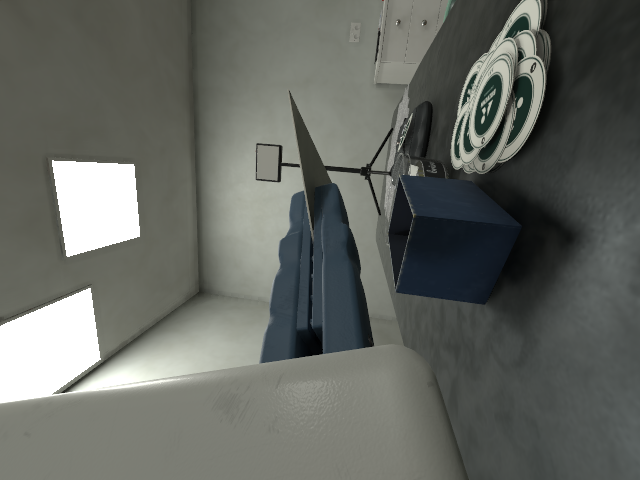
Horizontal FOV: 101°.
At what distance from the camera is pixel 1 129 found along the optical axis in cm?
127.5

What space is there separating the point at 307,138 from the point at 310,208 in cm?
5.6

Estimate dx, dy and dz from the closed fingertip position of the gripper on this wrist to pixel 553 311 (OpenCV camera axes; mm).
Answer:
(157, 66, 43)

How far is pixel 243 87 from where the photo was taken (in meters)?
2.563

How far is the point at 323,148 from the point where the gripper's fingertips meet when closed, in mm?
2607

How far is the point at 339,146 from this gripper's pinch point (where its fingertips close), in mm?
2594

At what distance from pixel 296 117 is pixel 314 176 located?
2.9 cm

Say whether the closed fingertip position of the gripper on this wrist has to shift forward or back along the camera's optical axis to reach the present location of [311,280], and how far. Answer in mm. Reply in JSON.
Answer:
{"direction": "back", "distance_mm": 48}

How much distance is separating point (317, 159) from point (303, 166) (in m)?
0.052

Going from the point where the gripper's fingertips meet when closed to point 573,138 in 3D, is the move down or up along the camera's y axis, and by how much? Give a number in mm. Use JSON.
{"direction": "up", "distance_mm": 51}

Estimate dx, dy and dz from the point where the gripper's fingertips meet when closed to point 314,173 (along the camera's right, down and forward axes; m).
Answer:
(-0.003, -0.017, 0.004)

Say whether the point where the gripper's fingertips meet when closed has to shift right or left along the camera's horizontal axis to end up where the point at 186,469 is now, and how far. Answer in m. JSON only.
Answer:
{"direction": "left", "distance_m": 0.023}

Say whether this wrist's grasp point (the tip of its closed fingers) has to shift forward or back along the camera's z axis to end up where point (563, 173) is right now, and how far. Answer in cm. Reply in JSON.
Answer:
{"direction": "forward", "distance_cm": 4.9}

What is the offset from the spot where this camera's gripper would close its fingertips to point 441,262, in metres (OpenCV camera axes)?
(0.114, 0.039, 0.114)

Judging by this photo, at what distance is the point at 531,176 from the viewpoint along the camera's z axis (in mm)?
218

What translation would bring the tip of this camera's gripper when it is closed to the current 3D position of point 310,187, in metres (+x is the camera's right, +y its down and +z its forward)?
(-0.004, -0.006, -0.016)

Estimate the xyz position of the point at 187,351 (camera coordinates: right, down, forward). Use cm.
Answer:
(-107.6, 90.6, 216.4)

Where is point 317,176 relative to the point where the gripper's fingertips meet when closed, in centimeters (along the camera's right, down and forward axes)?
(-0.1, -1.7, 1.2)

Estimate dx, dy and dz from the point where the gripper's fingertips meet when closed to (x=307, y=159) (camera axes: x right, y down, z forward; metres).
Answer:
(-0.006, -0.021, -0.006)

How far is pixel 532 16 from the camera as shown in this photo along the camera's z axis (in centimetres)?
23.2
